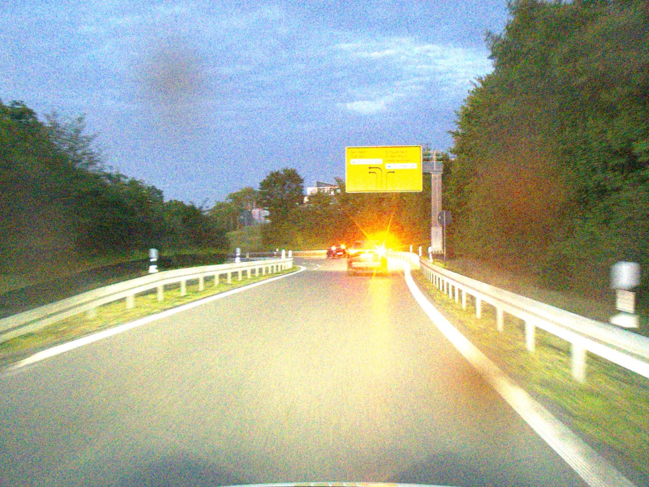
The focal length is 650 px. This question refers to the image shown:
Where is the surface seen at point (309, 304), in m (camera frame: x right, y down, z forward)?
(-0.35, 1.39, 15.48)

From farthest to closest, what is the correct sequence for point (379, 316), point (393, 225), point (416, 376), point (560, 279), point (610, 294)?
point (393, 225) > point (560, 279) > point (610, 294) > point (379, 316) > point (416, 376)

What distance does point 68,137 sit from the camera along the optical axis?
32.4 metres

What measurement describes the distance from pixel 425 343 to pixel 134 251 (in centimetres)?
1889

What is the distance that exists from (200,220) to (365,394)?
107ft

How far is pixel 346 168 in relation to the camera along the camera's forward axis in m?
52.6

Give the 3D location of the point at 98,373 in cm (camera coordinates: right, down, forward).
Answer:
(-253, 139, 729)

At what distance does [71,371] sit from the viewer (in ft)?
24.5

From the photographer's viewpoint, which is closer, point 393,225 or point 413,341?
point 413,341

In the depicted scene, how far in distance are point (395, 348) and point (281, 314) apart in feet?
15.2

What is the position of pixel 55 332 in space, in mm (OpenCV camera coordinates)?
(-4254, 1345, 10272)

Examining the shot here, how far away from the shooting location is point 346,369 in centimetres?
777

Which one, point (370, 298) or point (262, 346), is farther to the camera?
point (370, 298)

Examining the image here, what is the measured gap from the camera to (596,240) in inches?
765

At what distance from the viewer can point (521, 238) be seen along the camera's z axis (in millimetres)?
30441

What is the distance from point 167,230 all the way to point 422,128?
26.6 meters

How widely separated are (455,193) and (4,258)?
40290mm

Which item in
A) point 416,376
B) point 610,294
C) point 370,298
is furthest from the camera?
point 610,294

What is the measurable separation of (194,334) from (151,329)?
960 mm

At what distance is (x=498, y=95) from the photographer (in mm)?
28462

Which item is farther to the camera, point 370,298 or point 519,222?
point 519,222

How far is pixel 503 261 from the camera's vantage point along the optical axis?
3384cm

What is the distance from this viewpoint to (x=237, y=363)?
8017mm
